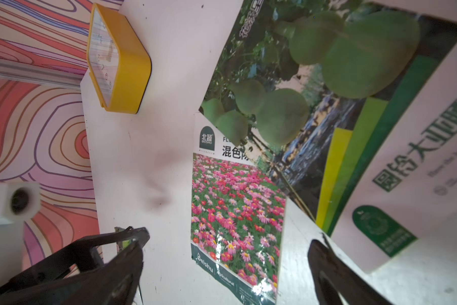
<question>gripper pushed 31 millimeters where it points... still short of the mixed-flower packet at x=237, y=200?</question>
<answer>yep</answer>
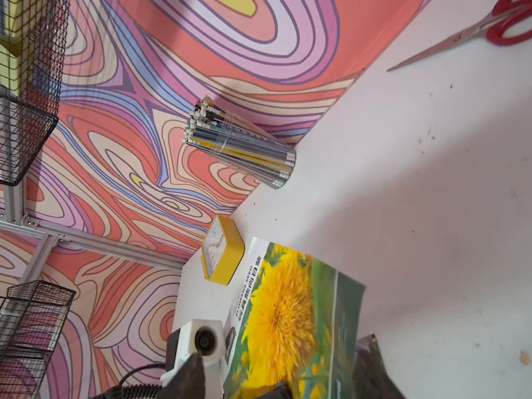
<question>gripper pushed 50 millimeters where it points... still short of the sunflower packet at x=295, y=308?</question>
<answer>yep</answer>
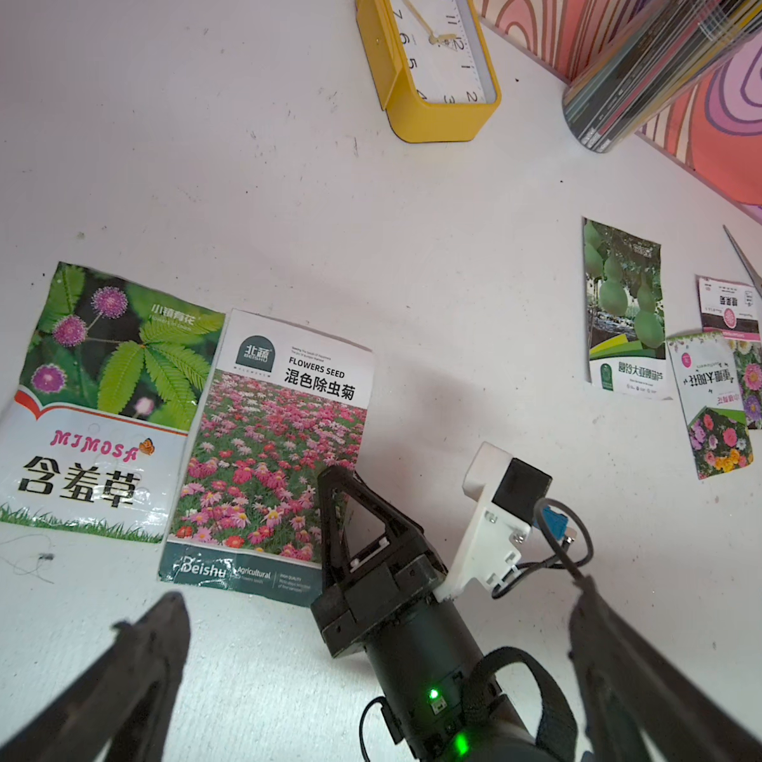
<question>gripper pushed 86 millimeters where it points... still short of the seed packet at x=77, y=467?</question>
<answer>yep</answer>
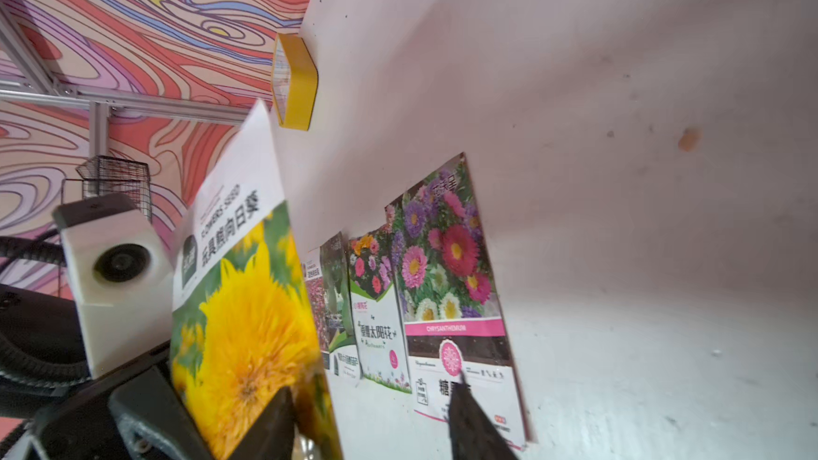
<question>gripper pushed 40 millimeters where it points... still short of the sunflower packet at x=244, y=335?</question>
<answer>nope</answer>
